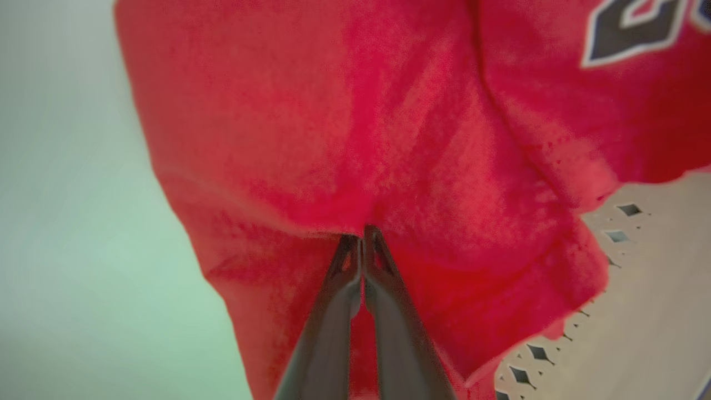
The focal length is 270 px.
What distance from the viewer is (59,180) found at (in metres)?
0.081

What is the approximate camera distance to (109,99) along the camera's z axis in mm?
76

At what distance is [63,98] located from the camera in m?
0.072

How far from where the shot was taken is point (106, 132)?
0.260 feet
